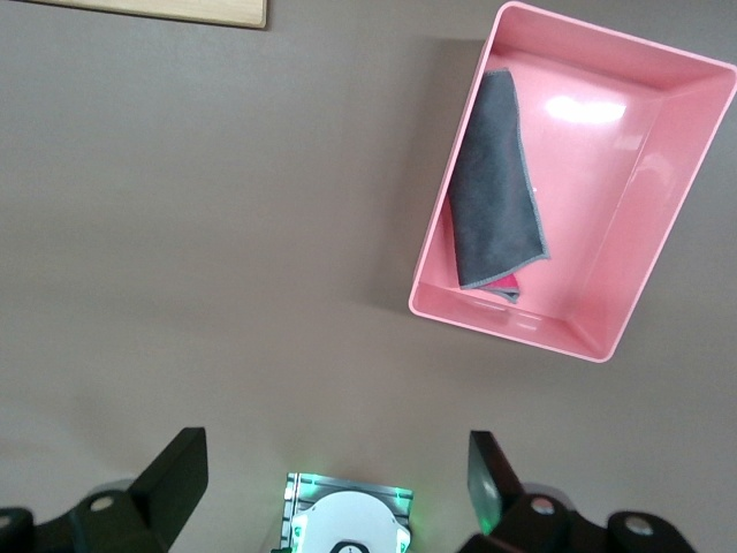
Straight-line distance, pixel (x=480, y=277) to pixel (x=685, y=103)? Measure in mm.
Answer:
282 millimeters.
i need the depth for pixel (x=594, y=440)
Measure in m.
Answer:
0.649 meters.
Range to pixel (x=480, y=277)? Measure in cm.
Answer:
55.7 centimeters.
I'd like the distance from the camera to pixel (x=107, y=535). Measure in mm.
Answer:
94 millimeters.
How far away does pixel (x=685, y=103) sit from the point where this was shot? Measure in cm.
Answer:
46.5 centimeters.
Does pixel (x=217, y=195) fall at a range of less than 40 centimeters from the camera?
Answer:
No.
